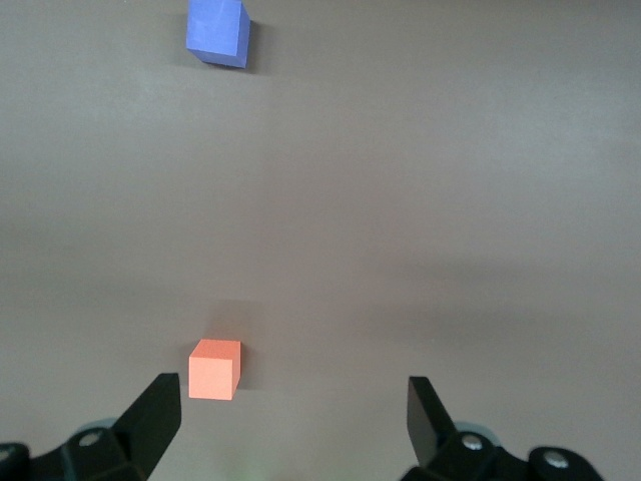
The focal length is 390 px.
Prompt: So how far away from us is the orange block @ (215, 369) in this picture?
Response: Close to 538 millimeters.

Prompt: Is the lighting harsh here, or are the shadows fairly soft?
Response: The lighting is fairly soft and dim, casting soft-edged shadows on the grey surface.

Prompt: What's the distance from my viewpoint to pixel (427, 269)?
Response: About 570 millimeters from the camera.

Prompt: what depth is pixel (198, 55) at
Response: About 475 millimeters from the camera.

Prompt: Is the distance from the camera to pixel (325, 16) smaller than the distance from the camera to pixel (624, 404)?
Response: Yes.

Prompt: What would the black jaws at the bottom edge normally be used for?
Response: They are normally used for gripping and picking up objects.

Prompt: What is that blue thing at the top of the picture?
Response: A blue block

